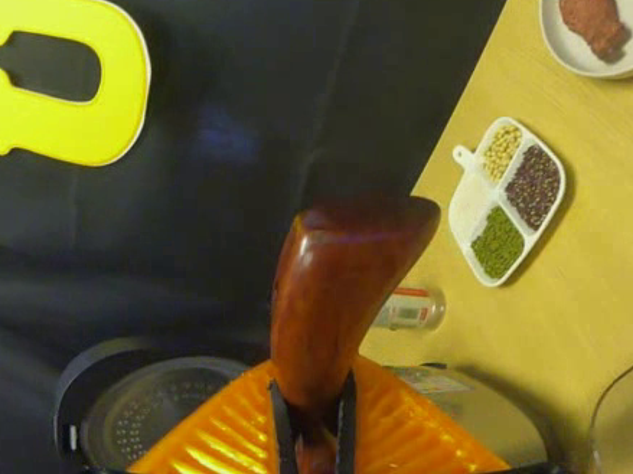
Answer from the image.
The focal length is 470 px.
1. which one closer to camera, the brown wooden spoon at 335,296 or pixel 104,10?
The brown wooden spoon at 335,296
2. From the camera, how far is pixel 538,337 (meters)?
0.396 meters
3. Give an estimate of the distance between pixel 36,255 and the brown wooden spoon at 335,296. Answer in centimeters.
91.3 centimeters
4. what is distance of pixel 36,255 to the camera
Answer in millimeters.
811 millimeters
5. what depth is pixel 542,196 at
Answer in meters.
0.407 meters
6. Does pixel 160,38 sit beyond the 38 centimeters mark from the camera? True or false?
True
